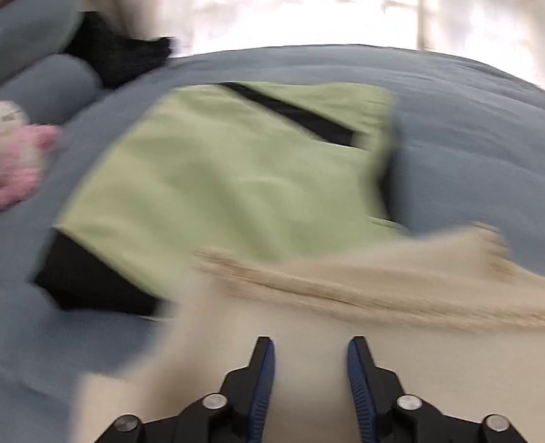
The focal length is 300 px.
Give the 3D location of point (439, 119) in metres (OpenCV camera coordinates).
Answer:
(0.220, -0.148, 0.344)

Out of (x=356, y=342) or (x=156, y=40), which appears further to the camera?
(x=156, y=40)

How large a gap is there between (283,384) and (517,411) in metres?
0.113

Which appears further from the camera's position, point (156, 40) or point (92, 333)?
point (156, 40)

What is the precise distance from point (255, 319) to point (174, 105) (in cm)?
29.3

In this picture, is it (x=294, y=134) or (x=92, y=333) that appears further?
(x=294, y=134)

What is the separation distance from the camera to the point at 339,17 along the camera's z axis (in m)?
0.857

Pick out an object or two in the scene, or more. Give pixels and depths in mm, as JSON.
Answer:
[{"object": "folded green garment", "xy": [230, 176], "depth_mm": 214}, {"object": "cream garment", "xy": [350, 429], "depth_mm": 92}]

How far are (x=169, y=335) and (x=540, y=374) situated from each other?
19.0cm

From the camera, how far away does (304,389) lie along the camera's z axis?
0.349 ft

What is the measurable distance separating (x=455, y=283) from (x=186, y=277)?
0.143 metres

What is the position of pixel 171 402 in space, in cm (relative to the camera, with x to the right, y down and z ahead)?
(-4.6, 7.5, 10.6)

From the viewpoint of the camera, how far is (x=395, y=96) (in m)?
0.402

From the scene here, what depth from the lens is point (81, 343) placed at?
0.159 meters

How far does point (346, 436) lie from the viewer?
3.54 inches

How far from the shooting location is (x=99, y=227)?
196 mm

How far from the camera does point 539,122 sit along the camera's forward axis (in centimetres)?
37.5

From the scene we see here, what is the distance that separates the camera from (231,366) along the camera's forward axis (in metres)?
0.117
